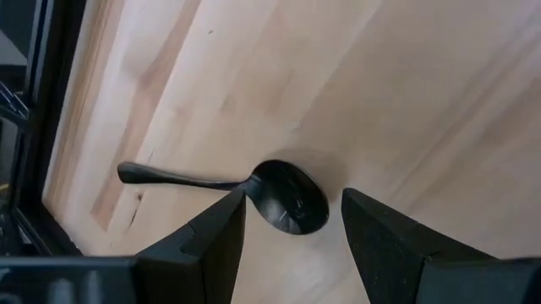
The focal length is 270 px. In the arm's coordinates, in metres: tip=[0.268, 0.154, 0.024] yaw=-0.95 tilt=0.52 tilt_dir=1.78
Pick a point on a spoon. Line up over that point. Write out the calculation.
Spoon: at (287, 196)
Where the gripper would land: (325, 181)
Error right in the picture ≈ -0.017 m
Error up in the picture ≈ -0.008 m
Picture right, in the arm's axes = (cos(yaw), sin(yaw)) = (cos(-0.95), sin(-0.95)) = (0.582, -0.813)
Picture up, in the arm's axes = (-sin(yaw), cos(yaw)) = (0.813, 0.582)
Move = error right · picture right + error up · picture up = -0.017 · (0.582, -0.813) + (-0.008) · (0.813, 0.582) = (-0.016, 0.009) m
Target = tip + move = (0.268, 0.154) + (-0.016, 0.009) = (0.252, 0.163) m
Length of the move = √((-0.016)² + 0.009²) = 0.018 m
Lined up before moving (within 0.02 m)? 0.018 < 0.02, so yes
